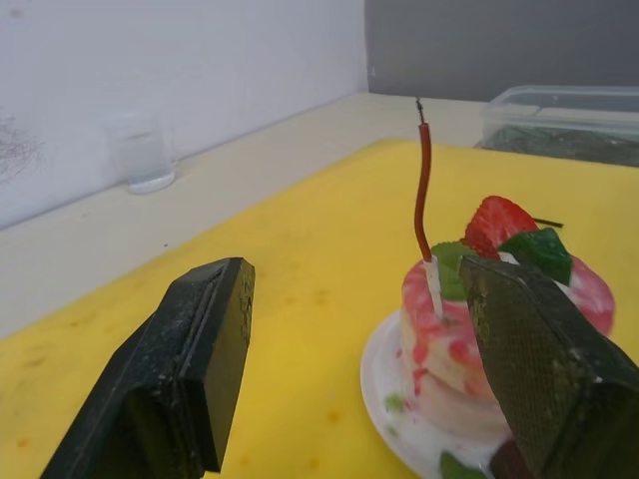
Who's farther from the camera here, the spot at pixel (534, 295) or the spot at pixel (358, 87)? -> The spot at pixel (358, 87), by depth.
What is the distance between the camera and the spot at pixel (585, 279) in centimetres? -> 15.6 centimetres.
What is the depth value of the spot at pixel (597, 149) in centimetres? -> The camera is 40.8 centimetres from the spot at pixel (597, 149).
